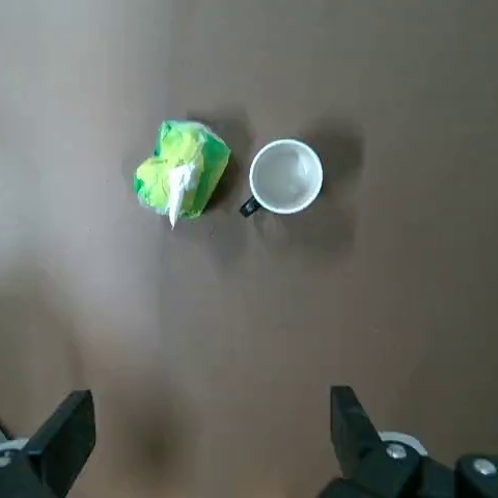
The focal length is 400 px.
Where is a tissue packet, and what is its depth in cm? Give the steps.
Location: (175, 182)
Endpoints: (157, 212), (205, 126)
Apparent span = √((205 - 157)² + (212 - 126)²) = 98 px
Actual span ≈ 13.6 cm
Depth = focal length × actual span / apparent span = 400 × 13.6 / 98 = 55.5 cm
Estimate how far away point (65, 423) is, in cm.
11.7
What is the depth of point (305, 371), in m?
0.656
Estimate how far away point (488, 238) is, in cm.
60.7
